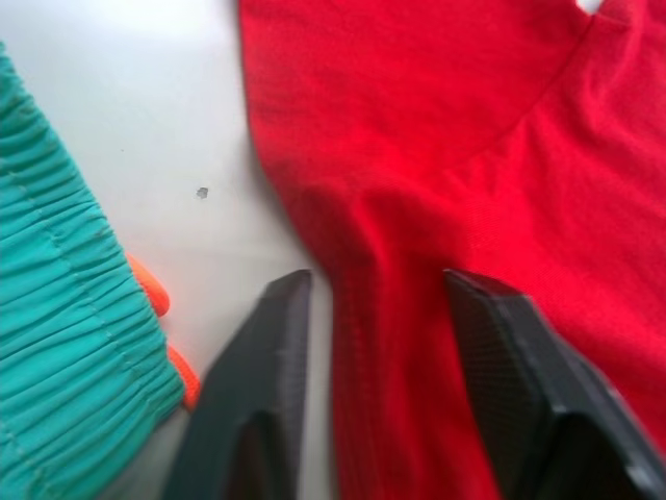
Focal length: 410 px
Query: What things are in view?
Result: Red cloth, teal gathered fabric, orange bits, dark gripper jaws, white surface
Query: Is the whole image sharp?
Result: No, the gripper jaws in the foreground are blurry.
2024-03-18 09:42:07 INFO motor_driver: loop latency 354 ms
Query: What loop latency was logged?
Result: 354 ms
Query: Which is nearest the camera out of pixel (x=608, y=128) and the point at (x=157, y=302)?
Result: Looks like the point at (x=157, y=302).
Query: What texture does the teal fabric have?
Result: Gathered, with ruched folds
